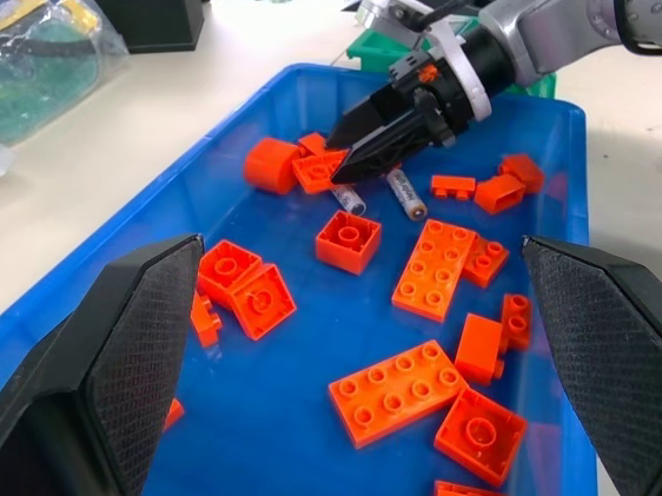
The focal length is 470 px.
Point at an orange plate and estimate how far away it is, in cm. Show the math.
Position in the image: (403, 389)
Edges: (342, 417), (452, 363)
Size in pixels = √((452 − 342)² + (417 − 363)²) = 123 px
Physical size ≈ 5.8 cm
Depth = focal length × physical size ÷ size in pixels = 470 × 5.8 ÷ 123 = 22.2 cm
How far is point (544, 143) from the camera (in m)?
0.330
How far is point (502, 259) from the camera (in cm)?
26.9
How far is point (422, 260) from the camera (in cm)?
26.2
